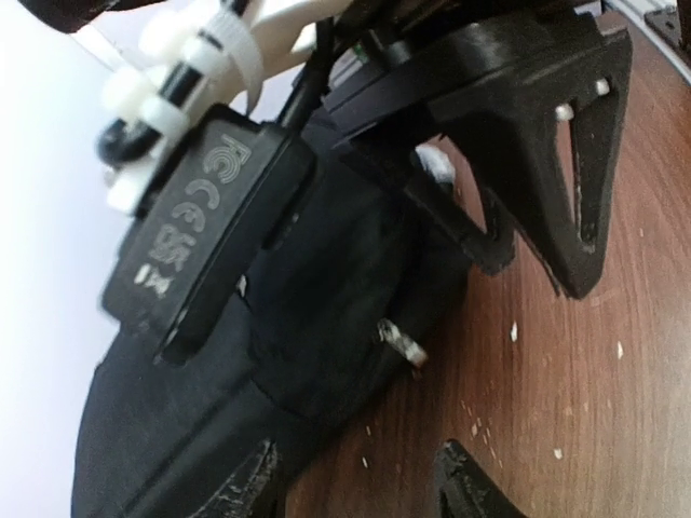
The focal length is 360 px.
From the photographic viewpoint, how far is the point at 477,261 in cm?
13.0

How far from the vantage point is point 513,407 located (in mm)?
177

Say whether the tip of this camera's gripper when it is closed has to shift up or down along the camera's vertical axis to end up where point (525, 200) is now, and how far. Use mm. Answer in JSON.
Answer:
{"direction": "up", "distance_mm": 68}

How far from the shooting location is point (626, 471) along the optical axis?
0.12 m

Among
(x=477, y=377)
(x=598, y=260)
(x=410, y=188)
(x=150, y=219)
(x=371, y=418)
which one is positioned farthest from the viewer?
(x=371, y=418)

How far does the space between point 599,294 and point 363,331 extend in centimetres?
13.8

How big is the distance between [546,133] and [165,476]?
234 mm

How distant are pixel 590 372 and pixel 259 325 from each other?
17.2 cm

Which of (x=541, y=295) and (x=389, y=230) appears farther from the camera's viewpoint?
(x=541, y=295)

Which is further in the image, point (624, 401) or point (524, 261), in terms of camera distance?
point (524, 261)

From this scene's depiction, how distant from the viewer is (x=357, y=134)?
0.11 m

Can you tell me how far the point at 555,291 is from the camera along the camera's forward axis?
196 mm

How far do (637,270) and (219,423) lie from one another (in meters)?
0.25

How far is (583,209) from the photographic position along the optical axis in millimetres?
90

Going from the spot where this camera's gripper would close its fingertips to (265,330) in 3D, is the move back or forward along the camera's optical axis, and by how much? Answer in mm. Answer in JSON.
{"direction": "forward", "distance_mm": 74}

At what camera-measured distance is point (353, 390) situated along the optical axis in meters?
0.17

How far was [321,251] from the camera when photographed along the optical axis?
0.16 meters

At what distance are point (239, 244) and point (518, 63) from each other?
0.189 ft

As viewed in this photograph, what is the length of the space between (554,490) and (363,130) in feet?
0.60

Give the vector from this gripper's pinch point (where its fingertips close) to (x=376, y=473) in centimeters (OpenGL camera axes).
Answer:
(1.3, -7.4, -11.1)

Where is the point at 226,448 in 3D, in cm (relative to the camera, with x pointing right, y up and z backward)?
(-6.7, -9.3, -16.7)

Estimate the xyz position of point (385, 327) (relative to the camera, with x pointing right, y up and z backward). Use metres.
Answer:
(0.015, -0.028, -0.176)

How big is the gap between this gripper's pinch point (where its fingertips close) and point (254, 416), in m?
0.09

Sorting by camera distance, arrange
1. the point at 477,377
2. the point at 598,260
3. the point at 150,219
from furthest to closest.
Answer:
the point at 477,377 > the point at 598,260 > the point at 150,219

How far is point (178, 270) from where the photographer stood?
5.8 cm

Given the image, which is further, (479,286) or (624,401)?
(479,286)

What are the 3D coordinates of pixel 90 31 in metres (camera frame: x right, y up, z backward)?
(-0.489, 0.441, -0.448)
